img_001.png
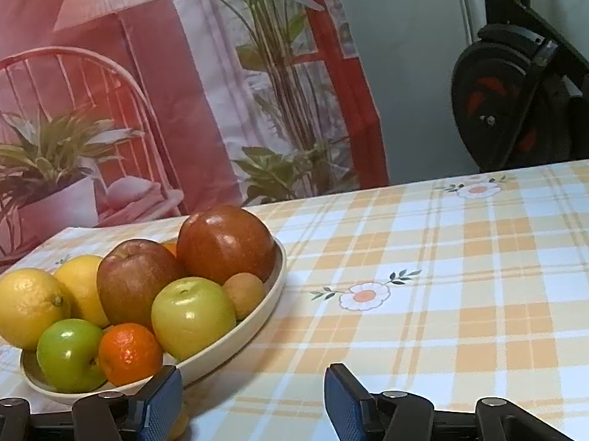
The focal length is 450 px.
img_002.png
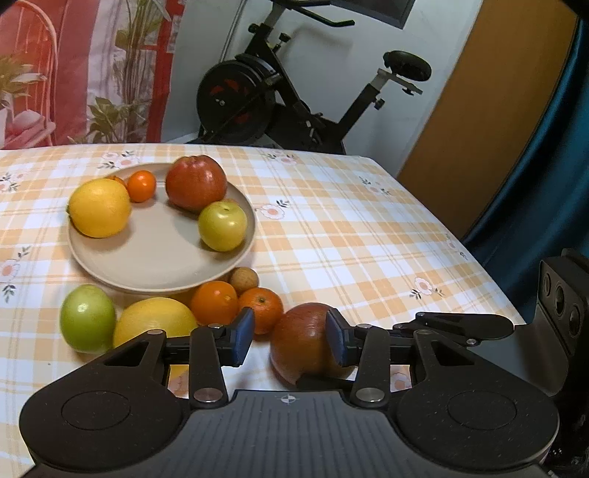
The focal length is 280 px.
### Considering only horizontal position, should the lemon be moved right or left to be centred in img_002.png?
Right

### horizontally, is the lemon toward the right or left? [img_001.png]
Left

